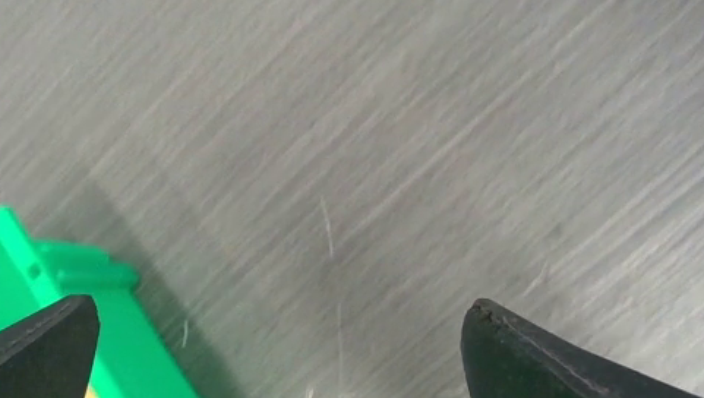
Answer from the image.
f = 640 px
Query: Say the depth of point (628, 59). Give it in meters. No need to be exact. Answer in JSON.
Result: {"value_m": 0.29}
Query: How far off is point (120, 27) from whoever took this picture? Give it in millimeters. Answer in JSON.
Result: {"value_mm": 351}
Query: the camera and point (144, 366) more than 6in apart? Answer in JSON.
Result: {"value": true}
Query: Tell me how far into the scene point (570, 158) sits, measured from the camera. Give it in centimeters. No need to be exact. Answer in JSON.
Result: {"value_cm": 29}
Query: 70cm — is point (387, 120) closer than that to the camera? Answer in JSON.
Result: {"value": true}
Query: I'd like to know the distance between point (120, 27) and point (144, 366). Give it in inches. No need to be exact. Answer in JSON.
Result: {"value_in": 8}
